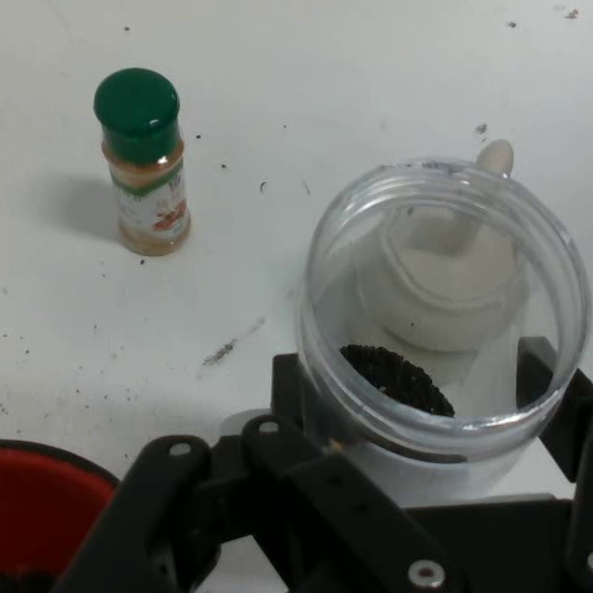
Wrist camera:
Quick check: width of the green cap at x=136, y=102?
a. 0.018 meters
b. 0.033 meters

b

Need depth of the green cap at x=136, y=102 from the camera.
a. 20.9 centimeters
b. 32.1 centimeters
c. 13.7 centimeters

b

